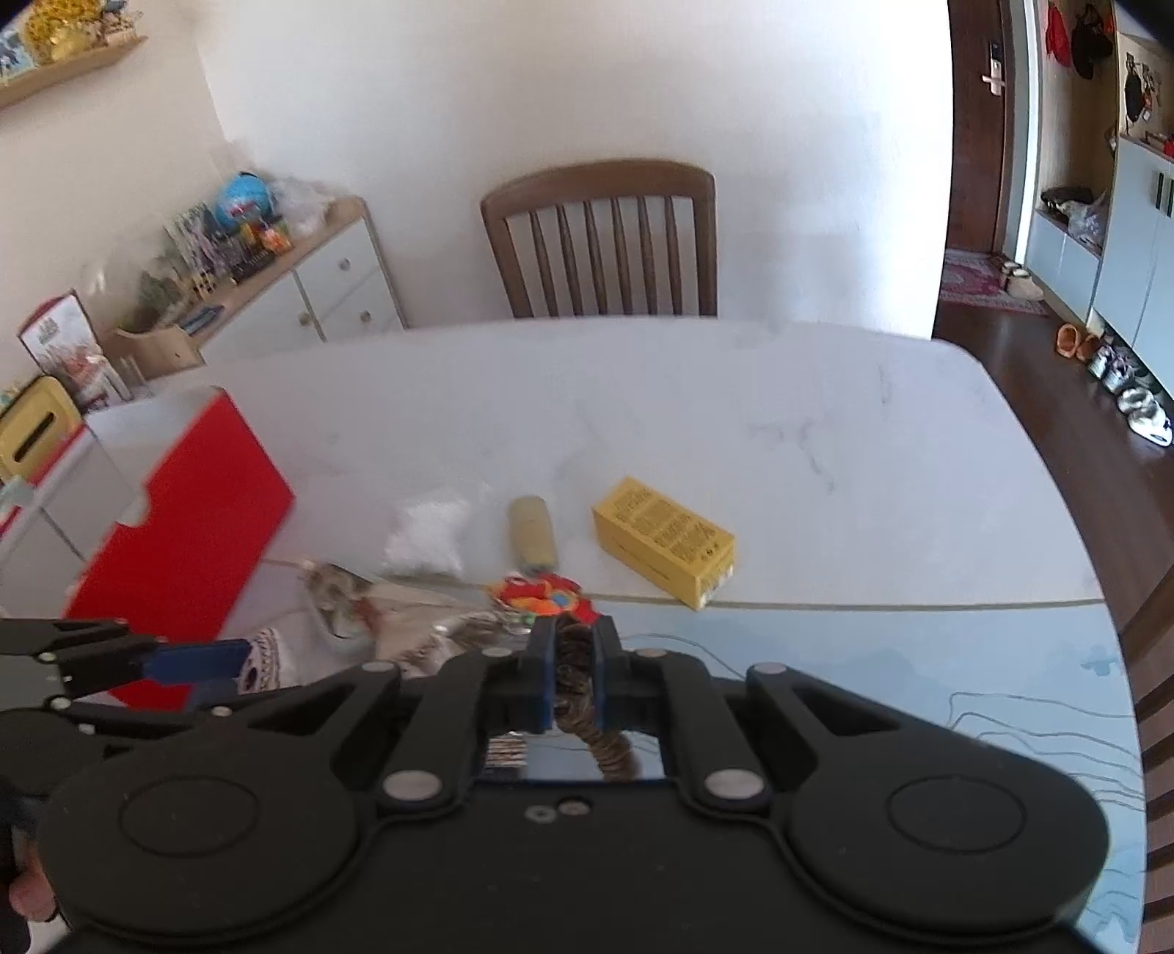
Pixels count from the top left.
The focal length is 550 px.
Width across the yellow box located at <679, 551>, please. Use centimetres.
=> Around 4.0 cm
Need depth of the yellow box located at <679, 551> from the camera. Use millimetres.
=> Around 255 mm
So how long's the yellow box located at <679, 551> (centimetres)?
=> Around 7.5 cm
